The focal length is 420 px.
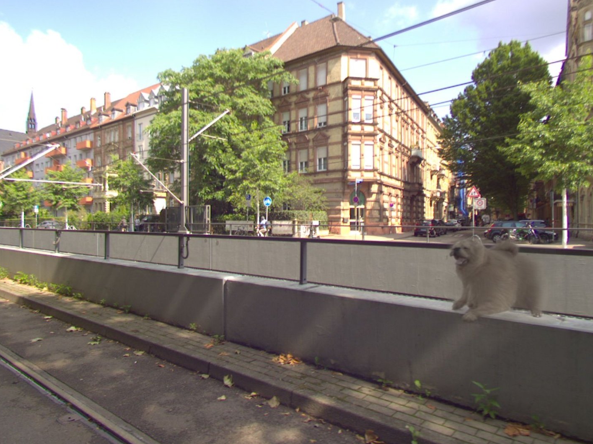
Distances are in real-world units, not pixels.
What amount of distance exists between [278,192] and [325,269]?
49.8ft

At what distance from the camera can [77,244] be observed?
81.8 feet

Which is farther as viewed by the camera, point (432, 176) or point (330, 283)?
point (432, 176)

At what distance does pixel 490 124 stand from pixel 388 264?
3306 cm

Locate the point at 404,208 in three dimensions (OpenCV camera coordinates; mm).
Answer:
(11754, -1507, 46087)

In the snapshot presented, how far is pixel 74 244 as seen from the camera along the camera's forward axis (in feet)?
82.6

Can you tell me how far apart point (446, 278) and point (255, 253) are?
6.98 metres

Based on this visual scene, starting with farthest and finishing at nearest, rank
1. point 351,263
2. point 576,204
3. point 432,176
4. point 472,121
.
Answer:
point 432,176 > point 472,121 > point 576,204 > point 351,263

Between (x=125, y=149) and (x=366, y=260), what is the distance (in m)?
54.0

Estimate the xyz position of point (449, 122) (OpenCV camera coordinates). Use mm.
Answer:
(16146, -10270, 44584)

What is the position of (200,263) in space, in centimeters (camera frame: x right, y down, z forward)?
(-402, 167, 1738)

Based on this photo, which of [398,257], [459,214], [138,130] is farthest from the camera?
[459,214]

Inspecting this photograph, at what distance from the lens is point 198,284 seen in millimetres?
17507

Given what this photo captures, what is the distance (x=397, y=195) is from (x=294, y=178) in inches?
519

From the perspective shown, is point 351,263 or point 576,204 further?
point 576,204

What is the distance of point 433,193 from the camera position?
204 ft

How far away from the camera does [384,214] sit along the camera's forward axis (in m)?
38.7

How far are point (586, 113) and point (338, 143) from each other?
20.4 meters

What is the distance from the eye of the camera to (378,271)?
12.2 metres

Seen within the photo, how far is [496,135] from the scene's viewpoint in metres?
38.7

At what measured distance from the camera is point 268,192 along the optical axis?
2743 centimetres

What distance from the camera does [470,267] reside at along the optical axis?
10563mm

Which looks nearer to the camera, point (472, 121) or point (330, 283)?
point (330, 283)
